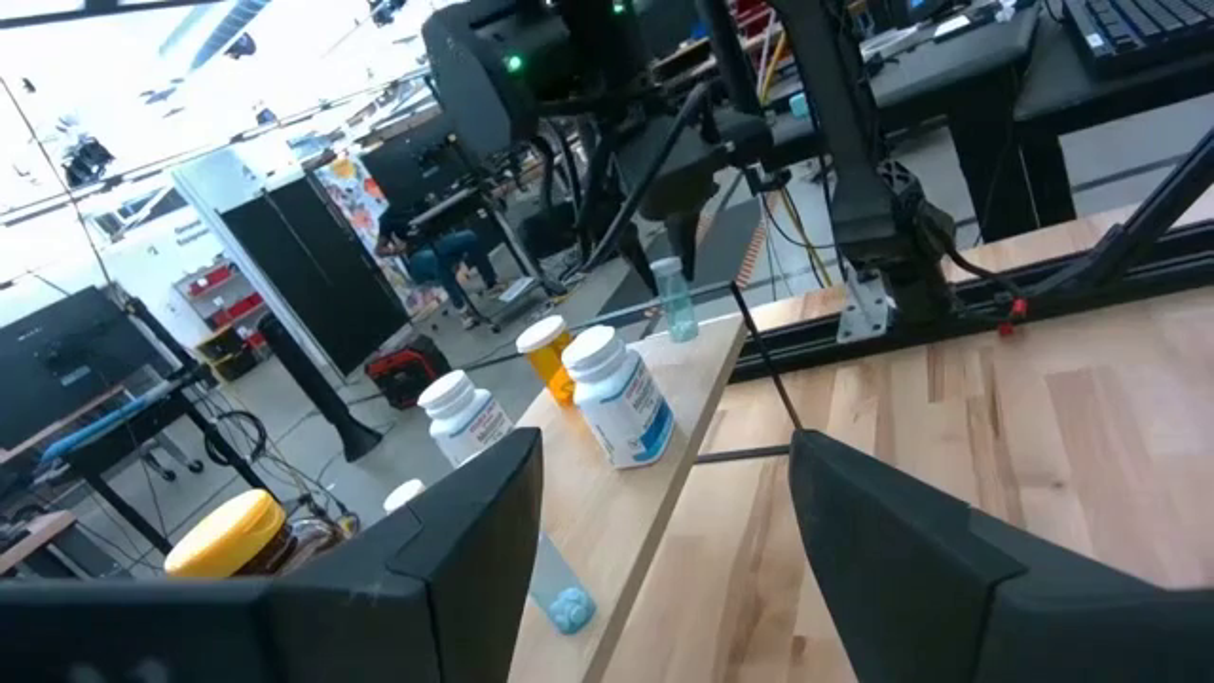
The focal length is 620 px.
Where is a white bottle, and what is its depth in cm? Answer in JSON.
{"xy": [617, 397], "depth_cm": 36.8}
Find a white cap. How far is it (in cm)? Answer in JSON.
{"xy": [545, 331], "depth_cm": 50.8}
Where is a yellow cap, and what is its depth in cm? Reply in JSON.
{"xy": [234, 532], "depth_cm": 25.2}
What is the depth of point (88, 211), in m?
4.17
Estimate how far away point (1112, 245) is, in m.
0.51
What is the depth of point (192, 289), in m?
4.49
